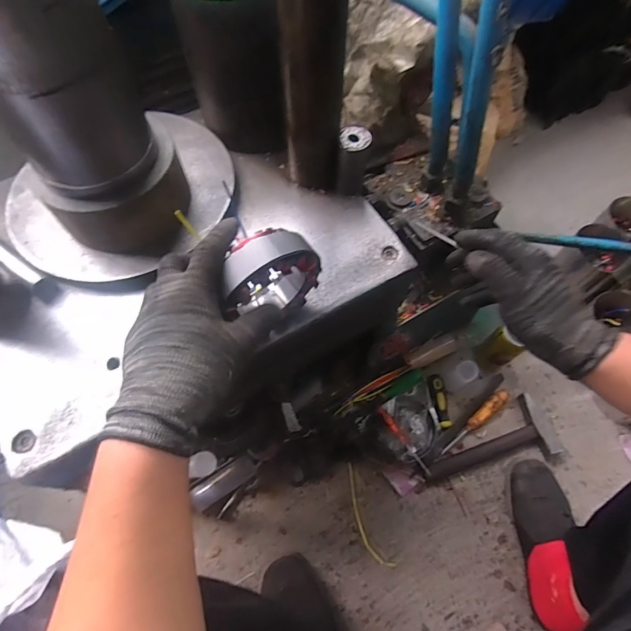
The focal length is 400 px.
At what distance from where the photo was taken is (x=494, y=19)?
0.388 m

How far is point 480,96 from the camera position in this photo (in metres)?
0.451

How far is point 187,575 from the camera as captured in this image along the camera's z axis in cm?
26.3

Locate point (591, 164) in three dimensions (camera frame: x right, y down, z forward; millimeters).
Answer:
(784, -428, 1140)

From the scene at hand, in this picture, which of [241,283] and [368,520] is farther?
[368,520]

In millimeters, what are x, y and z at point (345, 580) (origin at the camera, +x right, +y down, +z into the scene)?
(53, 460, 696)

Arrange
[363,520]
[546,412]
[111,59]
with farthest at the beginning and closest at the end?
[546,412], [363,520], [111,59]

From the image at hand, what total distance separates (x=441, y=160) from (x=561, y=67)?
87.5cm

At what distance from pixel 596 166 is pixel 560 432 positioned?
795 millimetres

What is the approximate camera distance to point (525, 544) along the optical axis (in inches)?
27.70

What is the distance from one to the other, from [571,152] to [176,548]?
1383mm

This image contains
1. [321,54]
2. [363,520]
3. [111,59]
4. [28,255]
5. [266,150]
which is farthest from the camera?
[363,520]

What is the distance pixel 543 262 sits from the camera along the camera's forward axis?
37.0cm

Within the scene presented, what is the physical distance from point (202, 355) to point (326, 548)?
594 mm

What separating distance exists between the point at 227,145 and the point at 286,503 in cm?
61.8

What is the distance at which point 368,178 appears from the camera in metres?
0.672

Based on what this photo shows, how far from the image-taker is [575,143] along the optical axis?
1.188 metres

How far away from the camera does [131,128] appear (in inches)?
14.97

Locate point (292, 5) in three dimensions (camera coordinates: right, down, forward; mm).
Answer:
(-20, -262, 339)

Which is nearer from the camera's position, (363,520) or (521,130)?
(363,520)

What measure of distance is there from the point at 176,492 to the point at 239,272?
0.552 ft

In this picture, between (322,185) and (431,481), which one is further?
(431,481)

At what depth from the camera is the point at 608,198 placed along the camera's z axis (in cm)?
109.9
